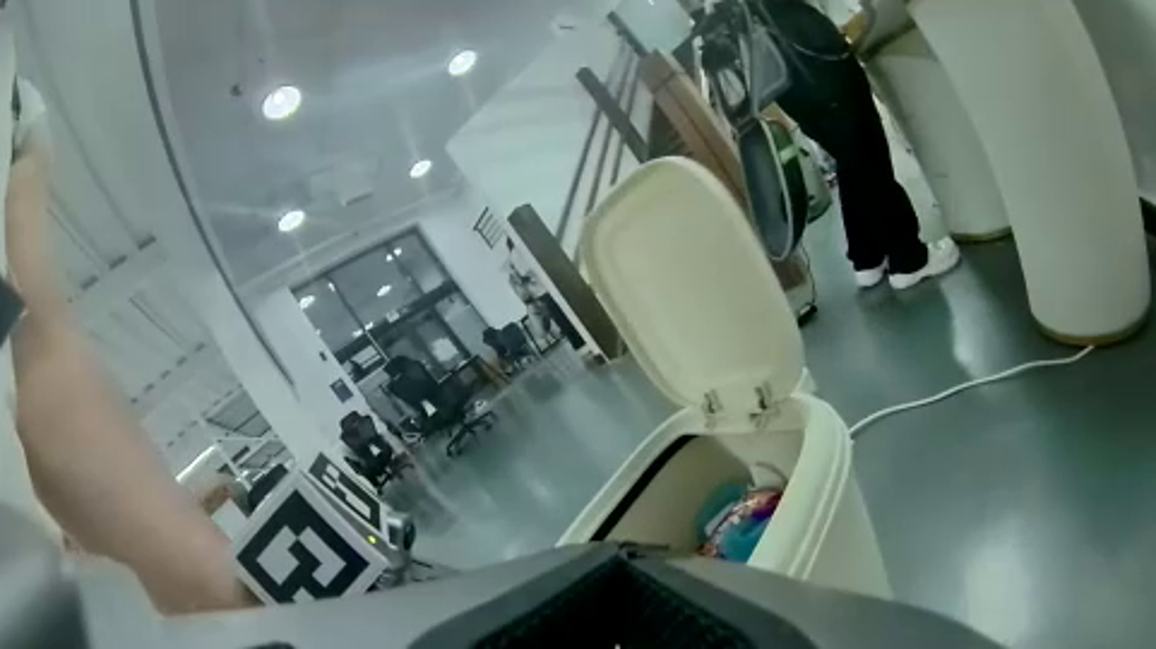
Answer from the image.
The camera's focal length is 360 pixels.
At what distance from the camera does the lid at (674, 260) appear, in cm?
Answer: 32 centimeters
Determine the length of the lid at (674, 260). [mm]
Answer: 241 millimeters
